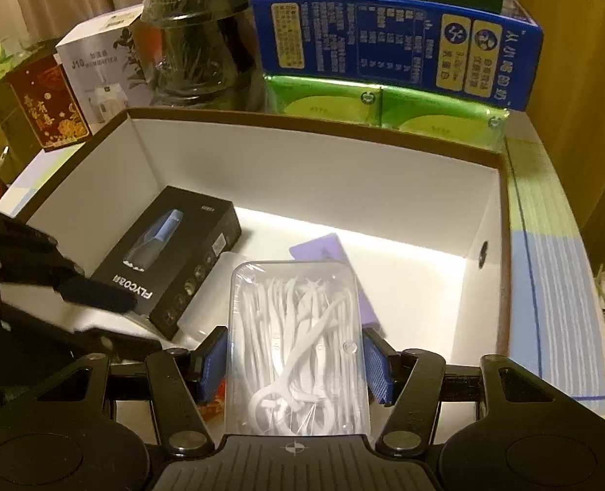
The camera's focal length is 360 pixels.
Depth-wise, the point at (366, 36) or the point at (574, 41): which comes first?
the point at (366, 36)
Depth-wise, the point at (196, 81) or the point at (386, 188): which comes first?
the point at (386, 188)
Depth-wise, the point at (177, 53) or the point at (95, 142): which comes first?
the point at (95, 142)
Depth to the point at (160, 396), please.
approx. 7.1cm
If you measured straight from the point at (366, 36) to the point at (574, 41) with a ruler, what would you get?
approx. 38.1cm
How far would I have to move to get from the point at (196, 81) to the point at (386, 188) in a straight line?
approx. 25.0cm
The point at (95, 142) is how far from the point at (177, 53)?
approx. 14.5cm
